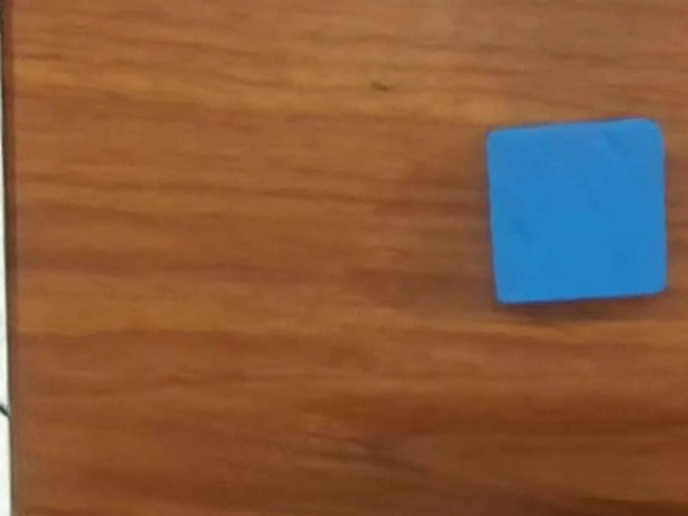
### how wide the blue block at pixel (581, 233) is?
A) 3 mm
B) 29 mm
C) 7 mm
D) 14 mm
B) 29 mm

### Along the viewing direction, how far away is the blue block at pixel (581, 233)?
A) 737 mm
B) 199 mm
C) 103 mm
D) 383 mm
B) 199 mm

